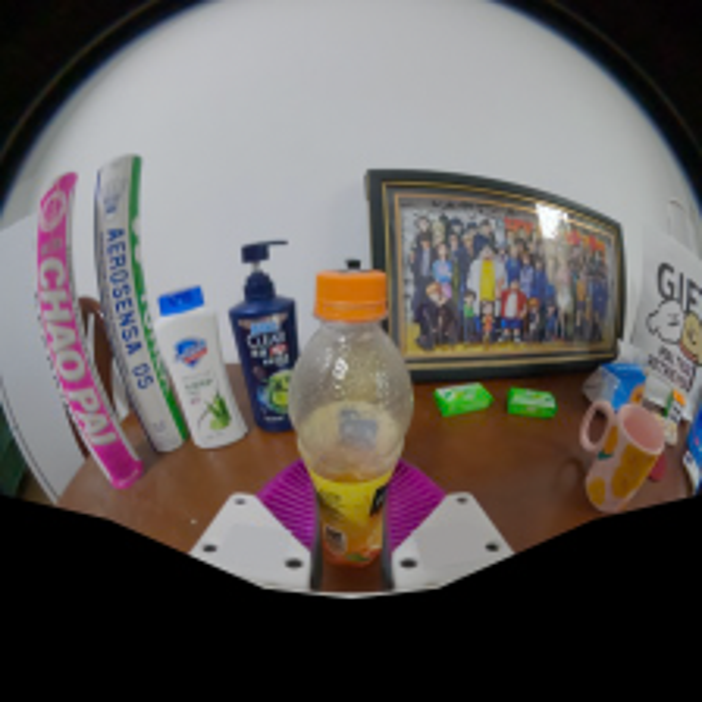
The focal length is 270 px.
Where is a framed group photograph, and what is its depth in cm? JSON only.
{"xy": [493, 271], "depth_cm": 40.7}
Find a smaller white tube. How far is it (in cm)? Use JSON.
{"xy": [202, 368], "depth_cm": 28.1}
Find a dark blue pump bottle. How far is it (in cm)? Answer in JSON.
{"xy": [264, 340], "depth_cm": 29.6}
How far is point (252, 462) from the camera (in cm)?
29.8
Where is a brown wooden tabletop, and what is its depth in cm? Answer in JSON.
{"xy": [518, 455], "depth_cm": 27.4}
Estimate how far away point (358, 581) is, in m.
0.163
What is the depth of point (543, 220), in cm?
37.8
